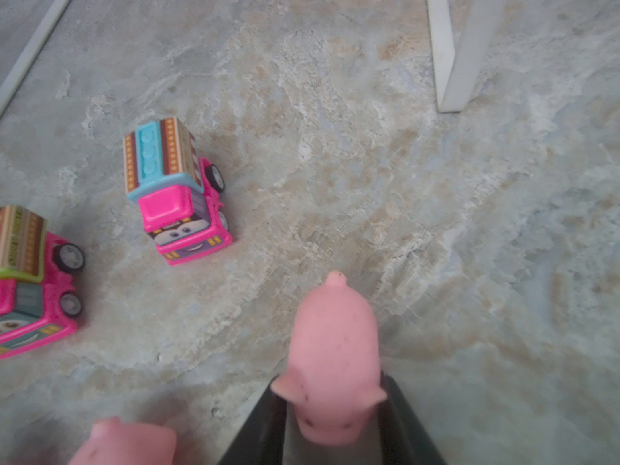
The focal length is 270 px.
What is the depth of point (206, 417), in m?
0.10
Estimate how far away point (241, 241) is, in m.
0.13
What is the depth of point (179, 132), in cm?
11.2
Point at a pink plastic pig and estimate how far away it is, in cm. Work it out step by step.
Location: (329, 381)
Edges: (289, 344), (379, 376)
Span in the image = sqrt((379 - 289)**2 + (376 - 344)**2) = 96 px
True span ~ 2.9 cm
Distance = focal length * true span / span in the image = 270 * 2.9 / 96 = 8.2 cm
